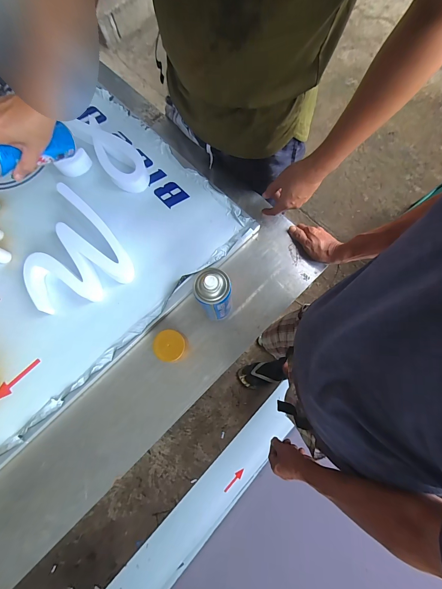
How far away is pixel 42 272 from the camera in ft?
1.914

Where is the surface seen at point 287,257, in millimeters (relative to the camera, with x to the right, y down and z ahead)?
(153, -85, 639)

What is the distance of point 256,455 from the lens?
1.180 m

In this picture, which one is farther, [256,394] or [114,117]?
[256,394]

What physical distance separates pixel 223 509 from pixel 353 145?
131.5 cm

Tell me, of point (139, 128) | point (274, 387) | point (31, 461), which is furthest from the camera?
point (274, 387)

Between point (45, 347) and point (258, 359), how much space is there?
0.955 meters

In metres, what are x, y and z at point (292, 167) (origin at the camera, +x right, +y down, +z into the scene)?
(0.139, -0.248, 0.539)

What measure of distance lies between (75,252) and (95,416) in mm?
340

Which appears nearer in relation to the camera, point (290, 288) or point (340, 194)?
point (290, 288)

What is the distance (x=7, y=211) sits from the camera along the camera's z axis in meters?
0.680

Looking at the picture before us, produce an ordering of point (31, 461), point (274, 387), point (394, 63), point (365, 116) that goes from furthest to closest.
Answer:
1. point (274, 387)
2. point (31, 461)
3. point (365, 116)
4. point (394, 63)

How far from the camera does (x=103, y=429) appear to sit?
21.69 inches

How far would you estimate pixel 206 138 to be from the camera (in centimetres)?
60.6

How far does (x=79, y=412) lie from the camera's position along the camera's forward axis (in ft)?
1.804

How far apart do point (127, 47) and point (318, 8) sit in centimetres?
196.8

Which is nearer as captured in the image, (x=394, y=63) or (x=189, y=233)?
(x=394, y=63)

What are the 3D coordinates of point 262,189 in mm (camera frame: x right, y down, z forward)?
(99, -250, 661)

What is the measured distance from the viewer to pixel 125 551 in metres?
1.165

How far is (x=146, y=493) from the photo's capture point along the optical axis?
47.39 inches

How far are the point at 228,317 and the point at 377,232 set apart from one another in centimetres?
33.0

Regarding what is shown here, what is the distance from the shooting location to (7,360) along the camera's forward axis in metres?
0.578

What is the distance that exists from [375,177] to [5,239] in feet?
5.652
